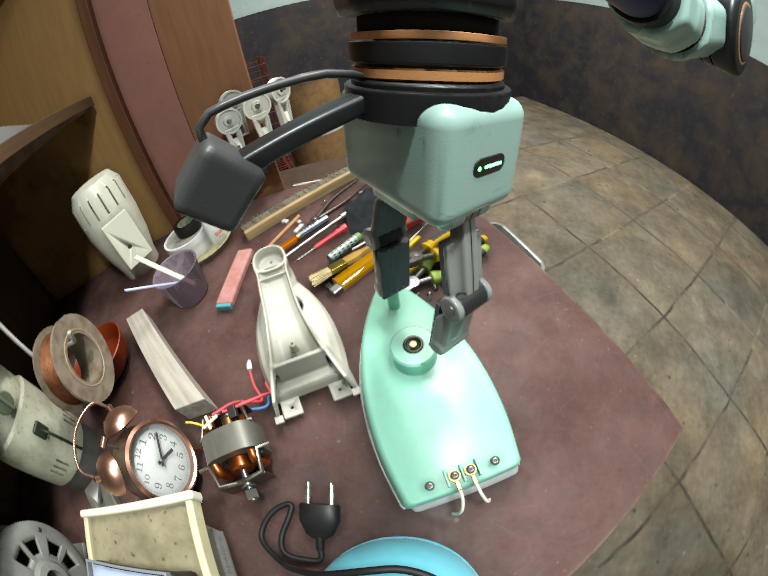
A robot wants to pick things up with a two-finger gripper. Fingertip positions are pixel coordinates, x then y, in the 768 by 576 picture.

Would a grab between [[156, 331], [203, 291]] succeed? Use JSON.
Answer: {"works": false, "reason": "slips"}

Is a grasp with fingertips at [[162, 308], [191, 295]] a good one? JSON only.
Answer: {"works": false, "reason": "finger_hits_object"}

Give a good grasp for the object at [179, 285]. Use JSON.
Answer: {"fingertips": [[170, 310], [212, 274]]}

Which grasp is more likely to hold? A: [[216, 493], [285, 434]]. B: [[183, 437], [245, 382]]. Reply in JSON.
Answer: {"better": "A", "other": "slips"}

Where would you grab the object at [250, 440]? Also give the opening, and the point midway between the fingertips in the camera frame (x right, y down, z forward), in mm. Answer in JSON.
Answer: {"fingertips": [[201, 445], [286, 449]], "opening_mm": 90, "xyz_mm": [-126, 141, 235]}

